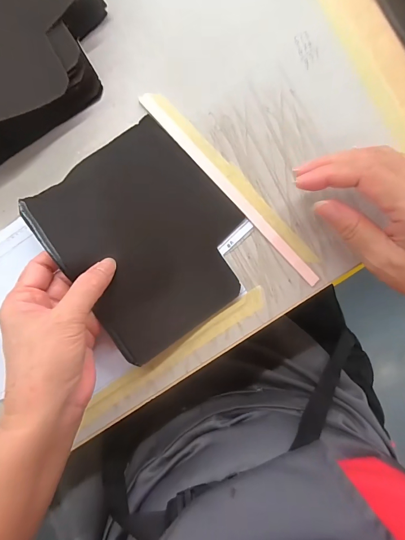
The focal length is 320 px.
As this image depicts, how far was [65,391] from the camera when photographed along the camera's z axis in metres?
0.22

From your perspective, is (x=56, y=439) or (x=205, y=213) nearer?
(x=56, y=439)

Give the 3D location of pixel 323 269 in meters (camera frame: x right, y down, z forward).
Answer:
(0.108, 0.000, 0.288)

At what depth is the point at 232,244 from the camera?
28.5 centimetres

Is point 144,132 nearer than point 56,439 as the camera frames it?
No

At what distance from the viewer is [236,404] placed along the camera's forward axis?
1.161 ft

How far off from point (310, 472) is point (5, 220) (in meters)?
0.32

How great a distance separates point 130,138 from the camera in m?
0.28

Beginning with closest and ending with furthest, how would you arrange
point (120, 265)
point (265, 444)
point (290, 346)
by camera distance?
point (120, 265) → point (265, 444) → point (290, 346)

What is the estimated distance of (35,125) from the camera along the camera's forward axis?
0.27 meters

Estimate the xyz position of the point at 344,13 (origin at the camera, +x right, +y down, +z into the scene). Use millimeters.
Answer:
(121, -218, 272)

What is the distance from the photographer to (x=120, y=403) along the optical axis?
0.29 metres

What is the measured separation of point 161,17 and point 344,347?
0.40m

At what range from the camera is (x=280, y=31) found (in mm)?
275

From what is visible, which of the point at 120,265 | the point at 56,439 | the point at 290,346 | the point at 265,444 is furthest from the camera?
the point at 290,346

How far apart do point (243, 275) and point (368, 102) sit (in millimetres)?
185

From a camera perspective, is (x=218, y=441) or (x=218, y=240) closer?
(x=218, y=240)

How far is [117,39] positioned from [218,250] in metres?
0.20

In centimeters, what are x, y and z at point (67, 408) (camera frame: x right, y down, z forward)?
(-9.4, 9.6, 22.2)

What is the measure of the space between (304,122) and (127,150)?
15.7 centimetres

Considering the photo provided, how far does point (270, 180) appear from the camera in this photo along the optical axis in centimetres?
28.3

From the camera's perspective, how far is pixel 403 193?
0.20 meters

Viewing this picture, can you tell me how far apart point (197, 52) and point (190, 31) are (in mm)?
18
